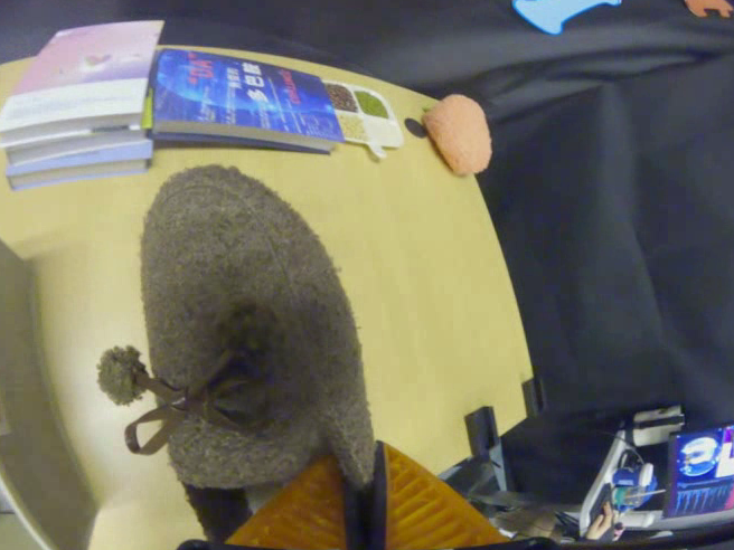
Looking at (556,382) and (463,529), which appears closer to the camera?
(463,529)

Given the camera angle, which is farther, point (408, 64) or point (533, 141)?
point (533, 141)

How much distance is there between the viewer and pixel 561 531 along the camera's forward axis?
3.034ft

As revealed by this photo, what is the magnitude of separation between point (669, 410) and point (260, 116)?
1386 millimetres

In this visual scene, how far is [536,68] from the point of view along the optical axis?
0.772m

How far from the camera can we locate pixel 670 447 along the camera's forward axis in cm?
73.2

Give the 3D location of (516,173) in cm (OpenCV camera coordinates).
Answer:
(49.1, -40.0, 111.5)

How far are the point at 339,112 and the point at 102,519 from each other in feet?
2.230

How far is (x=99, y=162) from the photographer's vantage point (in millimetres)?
285

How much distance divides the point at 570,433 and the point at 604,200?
970 millimetres

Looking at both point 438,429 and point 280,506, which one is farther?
point 438,429

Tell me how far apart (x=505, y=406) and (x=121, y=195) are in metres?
0.642

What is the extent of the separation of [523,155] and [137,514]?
1322mm

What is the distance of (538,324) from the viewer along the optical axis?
116.6cm

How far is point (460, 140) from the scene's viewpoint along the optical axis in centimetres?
63.0

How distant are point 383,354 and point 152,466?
29.8cm

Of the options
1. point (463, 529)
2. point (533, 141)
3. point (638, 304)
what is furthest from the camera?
point (533, 141)

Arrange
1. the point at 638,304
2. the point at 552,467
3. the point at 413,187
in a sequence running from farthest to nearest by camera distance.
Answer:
the point at 552,467 > the point at 638,304 > the point at 413,187

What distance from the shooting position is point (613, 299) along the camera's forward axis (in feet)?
3.121

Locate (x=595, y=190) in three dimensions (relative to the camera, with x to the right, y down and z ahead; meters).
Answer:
(0.679, -0.314, 0.927)

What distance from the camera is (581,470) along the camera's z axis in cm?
106.3

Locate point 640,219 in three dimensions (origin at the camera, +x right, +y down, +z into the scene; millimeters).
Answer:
(787, -215, 842)

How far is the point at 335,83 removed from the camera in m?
0.588
